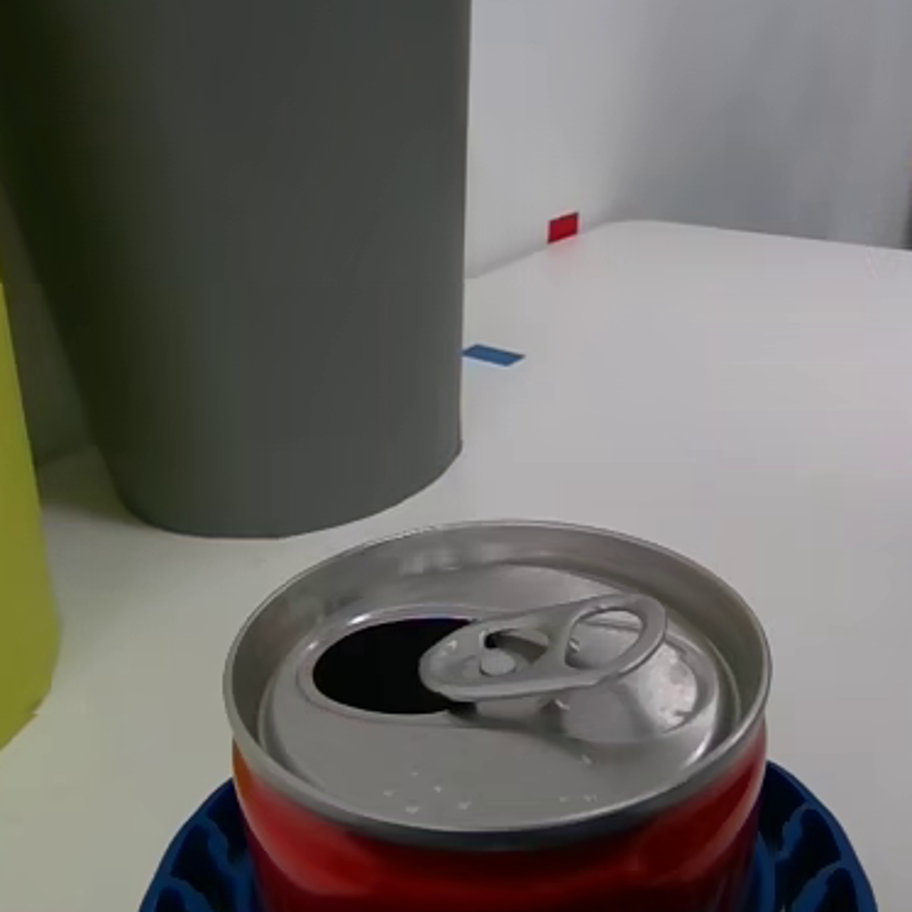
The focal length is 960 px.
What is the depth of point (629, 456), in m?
0.436
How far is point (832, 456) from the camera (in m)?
0.429
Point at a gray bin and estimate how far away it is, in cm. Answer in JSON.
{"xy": [238, 172], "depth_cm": 31.2}
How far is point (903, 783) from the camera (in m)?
0.254
